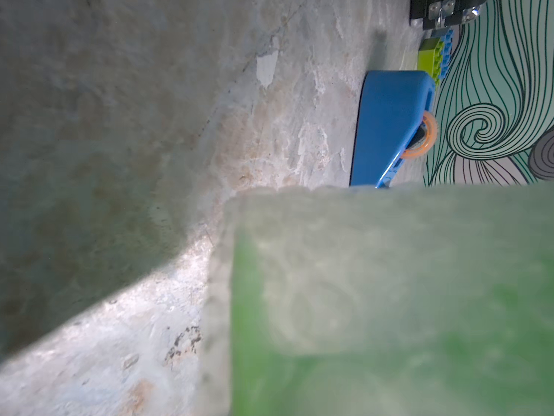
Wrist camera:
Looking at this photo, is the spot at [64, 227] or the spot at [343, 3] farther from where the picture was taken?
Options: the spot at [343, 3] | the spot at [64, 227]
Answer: the spot at [343, 3]
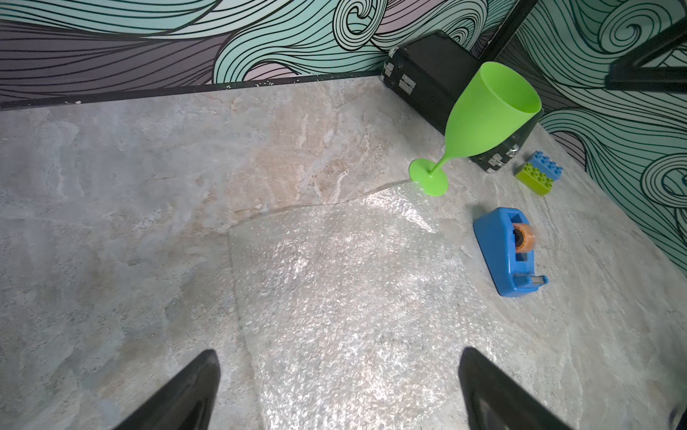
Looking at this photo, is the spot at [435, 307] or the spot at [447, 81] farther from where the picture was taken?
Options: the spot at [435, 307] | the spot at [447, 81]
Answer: the spot at [447, 81]
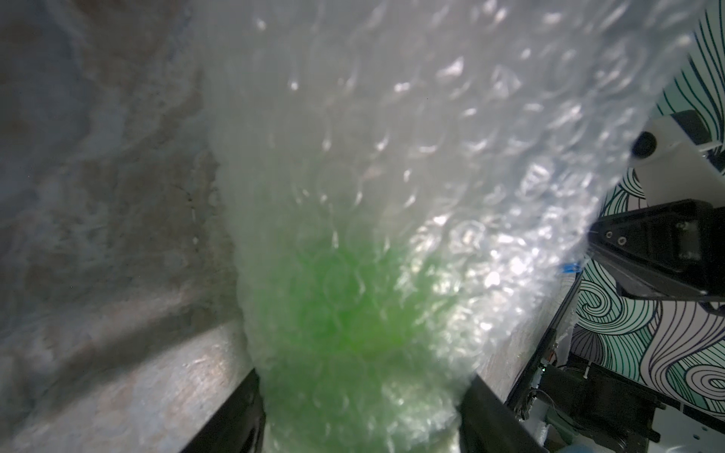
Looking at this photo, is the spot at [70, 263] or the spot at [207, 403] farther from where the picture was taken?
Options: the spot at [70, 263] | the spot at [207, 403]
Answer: the spot at [207, 403]
